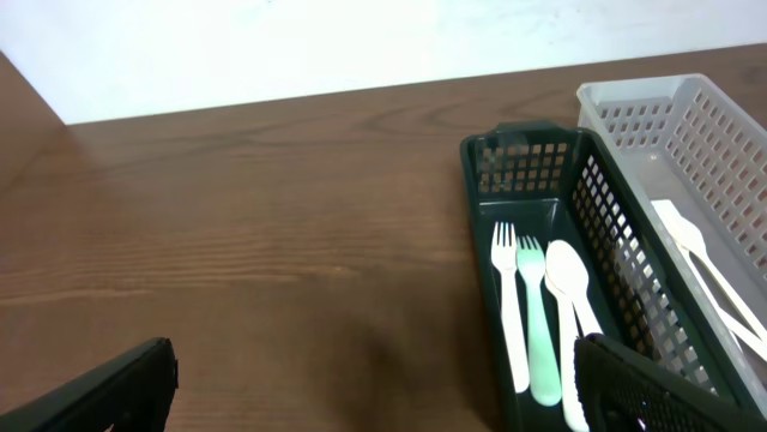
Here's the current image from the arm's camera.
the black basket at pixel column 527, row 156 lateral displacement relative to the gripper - right by 0.139 meters
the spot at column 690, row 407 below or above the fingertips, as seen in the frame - below
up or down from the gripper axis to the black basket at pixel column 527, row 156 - down
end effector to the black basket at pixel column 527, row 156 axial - 0.299 meters
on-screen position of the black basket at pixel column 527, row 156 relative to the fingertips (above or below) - above
